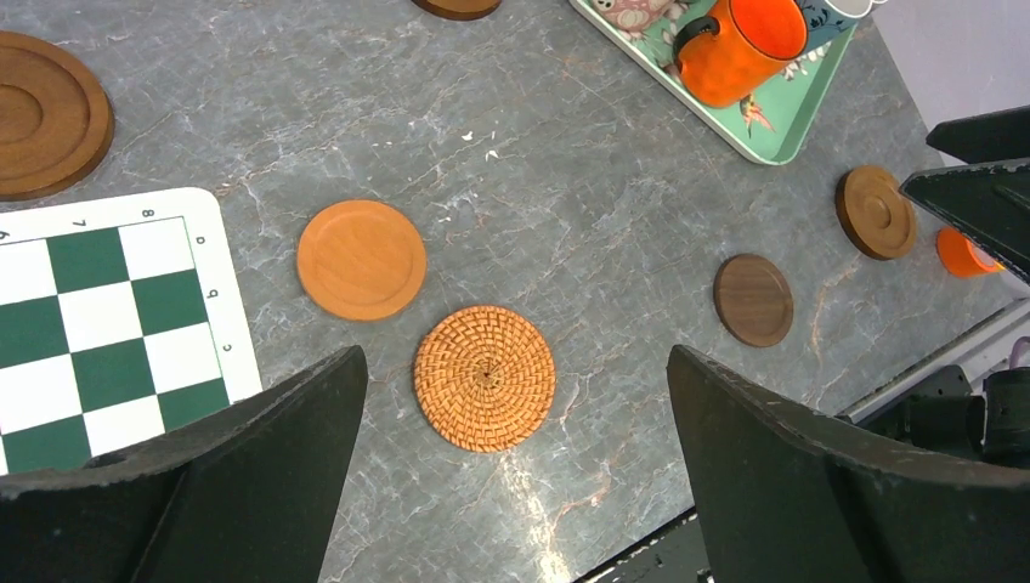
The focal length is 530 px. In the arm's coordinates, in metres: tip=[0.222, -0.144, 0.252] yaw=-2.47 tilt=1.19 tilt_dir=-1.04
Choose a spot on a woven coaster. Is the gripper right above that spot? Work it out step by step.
Woven coaster: at (485, 377)
Going straight down, the gripper lands at: (408, 412)
Offset right in the picture ≈ 0.055 m
Offset up in the picture ≈ 0.027 m
Picture right, in the arm's axes = (cos(yaw), sin(yaw)) = (cos(-2.47), sin(-2.47)) = (-0.783, -0.622)
Picture up, in the arm's axes = (-sin(yaw), cos(yaw)) = (0.622, -0.783)
Move = offset right × picture right + offset up × picture up = 0.055 × (-0.783, -0.622) + 0.027 × (0.622, -0.783) = (-0.026, -0.055) m
Goal = tip + move = (0.222, -0.144) + (-0.026, -0.055) = (0.196, -0.199) m
Length of the move = √((-0.026)² + (-0.055)²) = 0.061 m
Lined up (within 0.02 m)? 0.061 ≥ 0.02, so no
